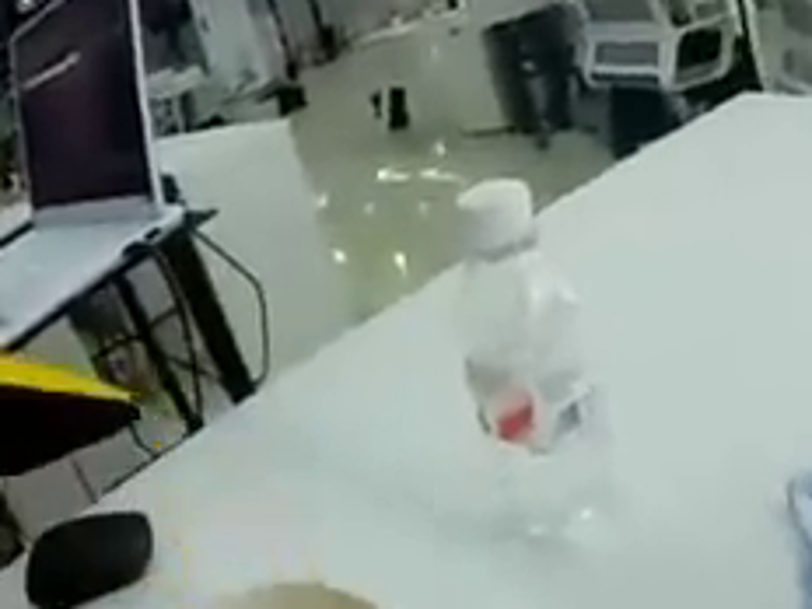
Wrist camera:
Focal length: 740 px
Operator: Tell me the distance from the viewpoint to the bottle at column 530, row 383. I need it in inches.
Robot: That's 12.5 inches.
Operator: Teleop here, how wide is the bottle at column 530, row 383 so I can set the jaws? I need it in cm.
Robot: Somewhere near 5.2 centimeters.
